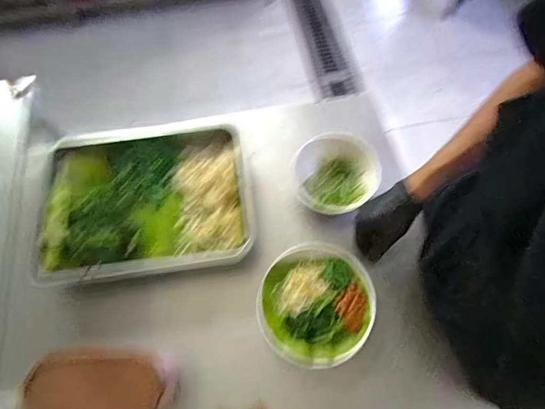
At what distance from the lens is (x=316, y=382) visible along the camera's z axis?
59.3 centimetres

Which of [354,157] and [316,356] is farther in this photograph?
[354,157]

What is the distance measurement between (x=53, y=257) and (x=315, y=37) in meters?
2.09

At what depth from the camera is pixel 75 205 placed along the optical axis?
0.66 m

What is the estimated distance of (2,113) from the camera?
0.84 m

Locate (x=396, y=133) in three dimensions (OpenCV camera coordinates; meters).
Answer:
(0.624, -0.356, 1.711)

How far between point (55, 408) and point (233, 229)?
0.36m

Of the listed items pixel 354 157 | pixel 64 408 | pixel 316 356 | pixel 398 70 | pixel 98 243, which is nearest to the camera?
pixel 64 408

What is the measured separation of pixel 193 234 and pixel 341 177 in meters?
0.31

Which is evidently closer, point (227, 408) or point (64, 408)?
point (64, 408)

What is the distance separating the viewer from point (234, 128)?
0.71 metres

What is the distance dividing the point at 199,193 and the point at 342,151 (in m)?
0.30

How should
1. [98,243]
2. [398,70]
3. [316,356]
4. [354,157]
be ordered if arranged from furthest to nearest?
[398,70], [354,157], [98,243], [316,356]

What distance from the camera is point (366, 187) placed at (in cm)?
66.1

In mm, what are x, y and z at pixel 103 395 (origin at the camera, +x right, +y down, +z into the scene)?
(-223, 253, 456)

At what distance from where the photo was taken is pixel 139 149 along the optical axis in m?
0.70

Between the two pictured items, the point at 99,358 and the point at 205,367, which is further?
the point at 205,367

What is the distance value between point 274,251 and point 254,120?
0.959 ft

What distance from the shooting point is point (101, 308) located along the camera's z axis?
594 mm

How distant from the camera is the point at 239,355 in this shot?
0.61 m

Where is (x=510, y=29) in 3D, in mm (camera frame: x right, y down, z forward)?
(1374, -1004, 1953)

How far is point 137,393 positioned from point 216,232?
283 mm

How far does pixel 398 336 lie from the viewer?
60.6 cm
